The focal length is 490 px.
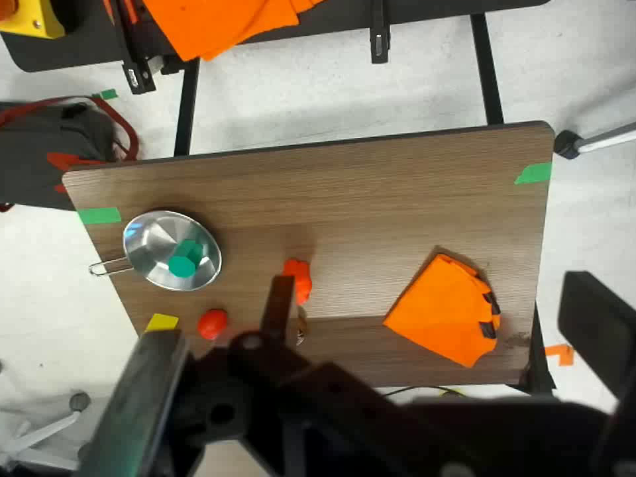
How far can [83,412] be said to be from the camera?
2.190m

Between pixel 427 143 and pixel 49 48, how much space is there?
44.9 cm

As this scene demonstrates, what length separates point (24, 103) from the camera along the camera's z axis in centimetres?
139.5

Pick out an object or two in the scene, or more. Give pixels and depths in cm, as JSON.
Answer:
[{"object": "orange cloth", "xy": [445, 313], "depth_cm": 71.9}, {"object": "brown table", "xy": [350, 193], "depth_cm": 63.1}]

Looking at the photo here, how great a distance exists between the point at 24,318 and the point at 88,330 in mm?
243

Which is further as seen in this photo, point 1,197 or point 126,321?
point 126,321

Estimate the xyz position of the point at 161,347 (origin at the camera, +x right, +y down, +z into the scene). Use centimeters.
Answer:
(-3.6, 2.5, 11.5)

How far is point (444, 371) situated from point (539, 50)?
0.840m

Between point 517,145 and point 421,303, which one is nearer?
point 517,145

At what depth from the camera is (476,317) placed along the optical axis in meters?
0.715

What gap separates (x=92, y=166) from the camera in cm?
66.7

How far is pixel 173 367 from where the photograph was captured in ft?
0.347

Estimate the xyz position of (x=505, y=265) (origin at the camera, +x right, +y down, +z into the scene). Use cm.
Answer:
(26.2, 3.8, 66.5)

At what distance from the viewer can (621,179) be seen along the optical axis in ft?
4.175

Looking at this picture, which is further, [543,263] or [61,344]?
[61,344]

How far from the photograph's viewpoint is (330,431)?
0.085 m

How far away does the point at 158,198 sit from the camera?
670 mm

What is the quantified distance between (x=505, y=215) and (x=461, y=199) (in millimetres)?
64
